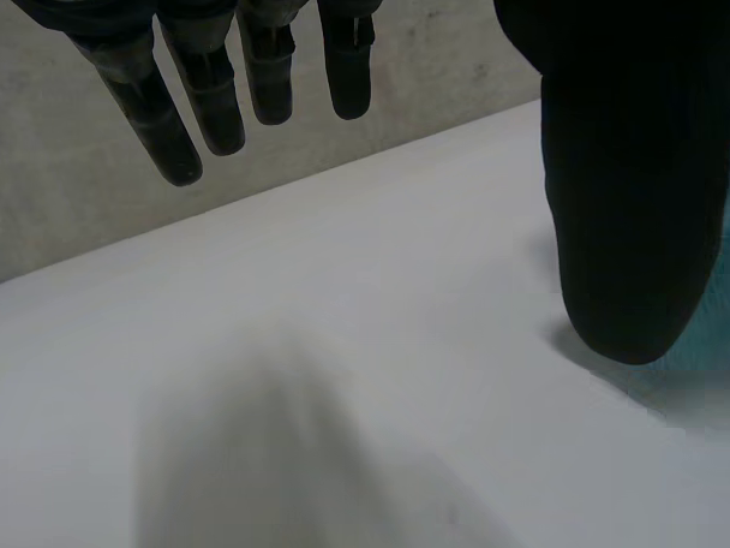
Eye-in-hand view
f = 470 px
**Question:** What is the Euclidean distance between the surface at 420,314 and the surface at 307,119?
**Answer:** Close to 18.4 inches.

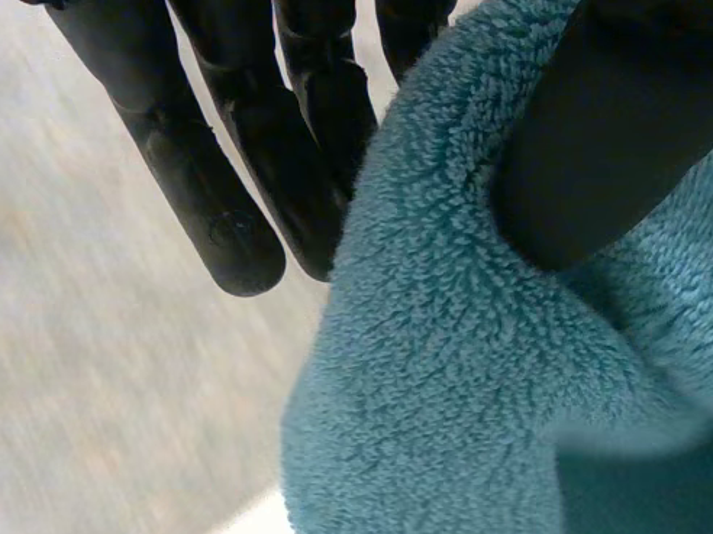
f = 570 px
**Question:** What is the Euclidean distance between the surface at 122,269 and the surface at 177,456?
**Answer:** Close to 8.6 inches.

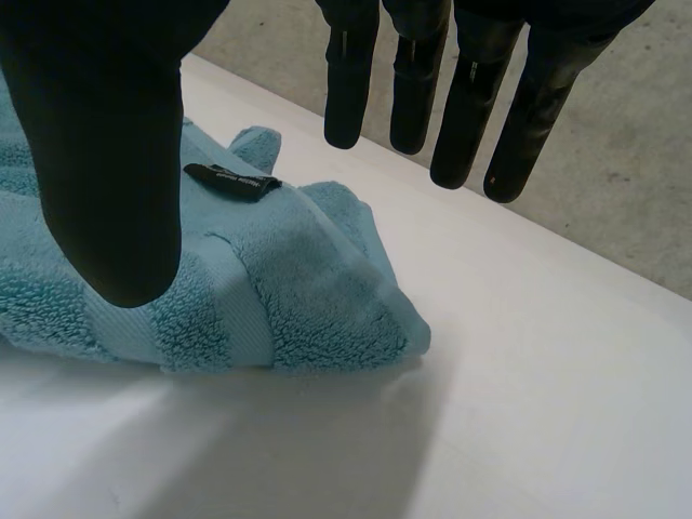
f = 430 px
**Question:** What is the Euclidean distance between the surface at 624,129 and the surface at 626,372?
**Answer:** Close to 13.1 inches.

